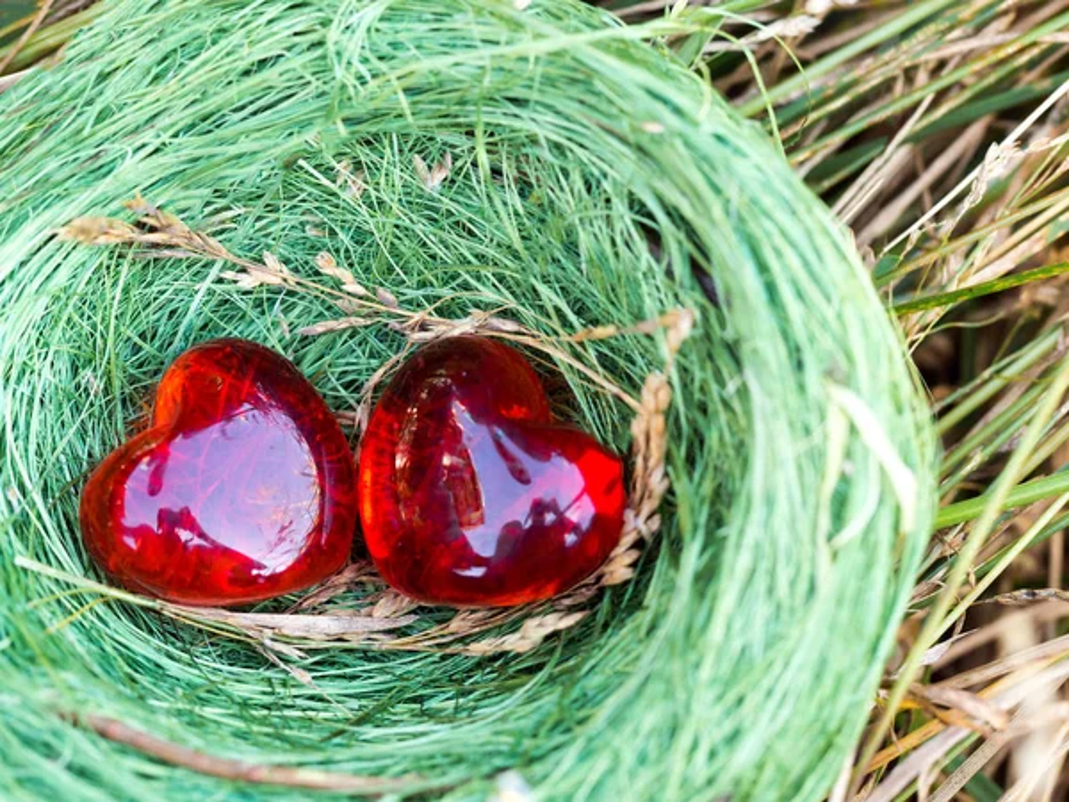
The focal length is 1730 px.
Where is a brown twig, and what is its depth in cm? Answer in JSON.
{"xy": [244, 769], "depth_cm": 17.6}
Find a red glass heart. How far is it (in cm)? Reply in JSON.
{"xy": [227, 483], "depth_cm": 19.2}
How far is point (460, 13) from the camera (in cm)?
18.8
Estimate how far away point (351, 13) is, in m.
0.19
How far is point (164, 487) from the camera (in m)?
0.19
